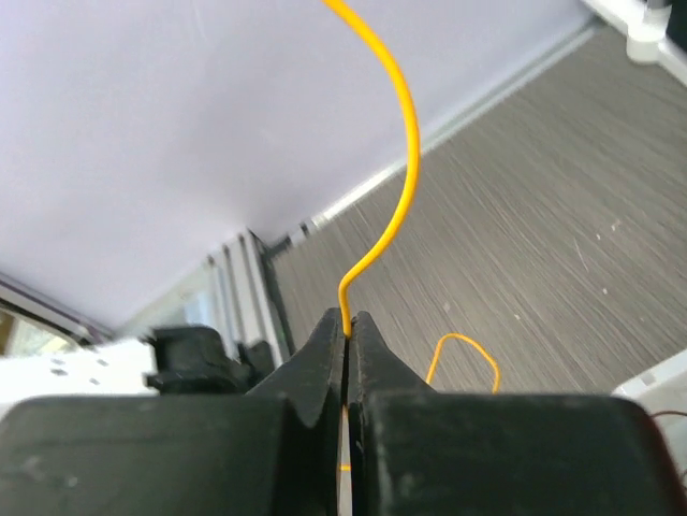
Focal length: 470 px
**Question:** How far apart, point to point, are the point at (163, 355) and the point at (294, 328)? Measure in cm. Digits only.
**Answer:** 18.0

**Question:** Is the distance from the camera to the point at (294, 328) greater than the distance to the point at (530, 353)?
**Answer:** Yes

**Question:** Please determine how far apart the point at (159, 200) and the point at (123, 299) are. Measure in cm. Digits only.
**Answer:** 18.8

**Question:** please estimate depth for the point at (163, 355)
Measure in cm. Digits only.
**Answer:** 39.3

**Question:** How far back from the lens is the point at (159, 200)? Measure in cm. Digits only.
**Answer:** 63.6

